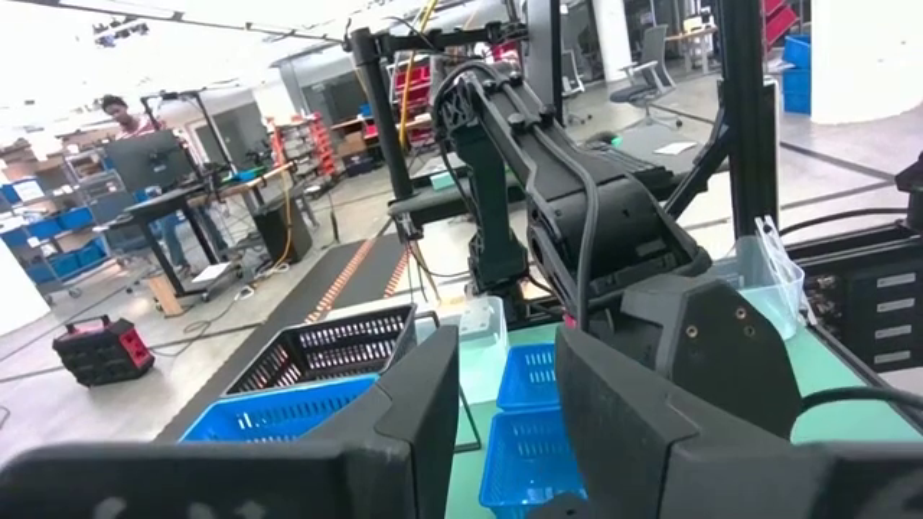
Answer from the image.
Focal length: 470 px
- the black basket located at (351, 346) left-right relation to gripper: Left
- TCP to the black basket located at (351, 346) along tool axis: 13 inches
